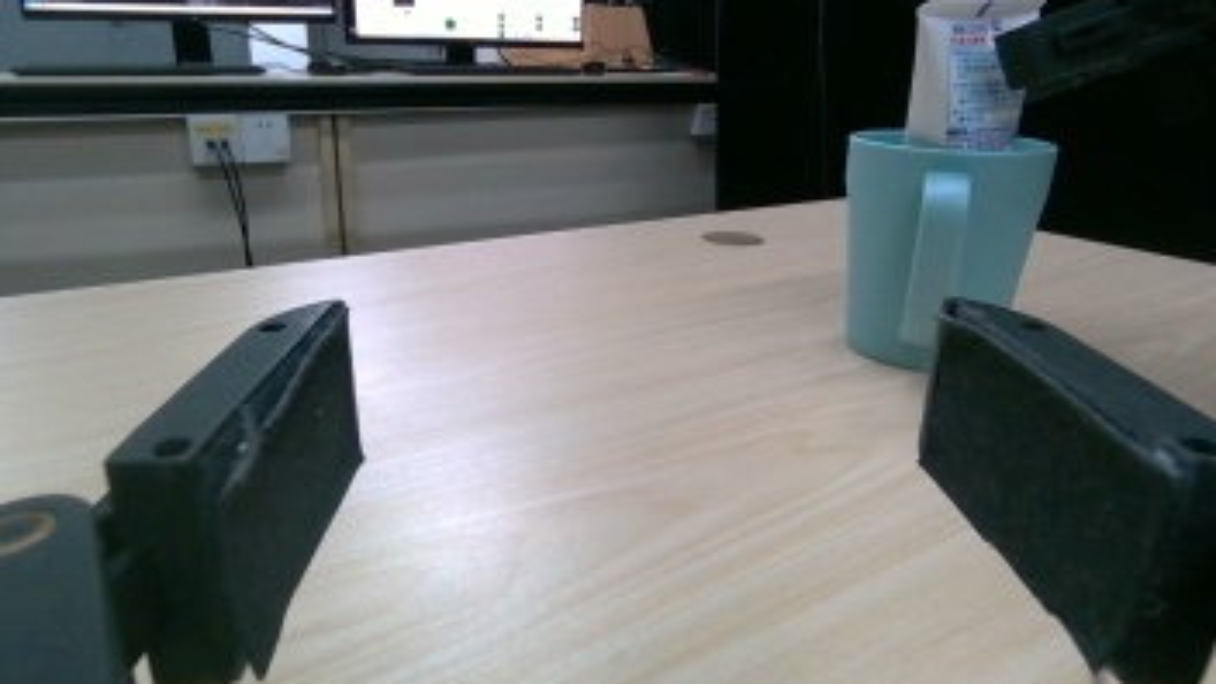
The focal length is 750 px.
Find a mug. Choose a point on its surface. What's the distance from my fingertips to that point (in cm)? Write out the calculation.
Where the fingertips would meet: at (630, 343), depth ≈ 11.4 cm
Mug: at (944, 205), depth ≈ 28.5 cm
Ahead = object depth - fingertip depth = 28.5 - 11.4 = 17.1 cm
Right of the fingertips ≈ 13.5 cm
Down from the fingertips ≈ -4.1 cm
Total distance = √(ahead² + right² + down²) = √(17.1² + 13.5² + (-4.1)²) = 22.2 cm
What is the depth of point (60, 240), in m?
1.21
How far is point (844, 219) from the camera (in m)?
0.65
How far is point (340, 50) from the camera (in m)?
1.67
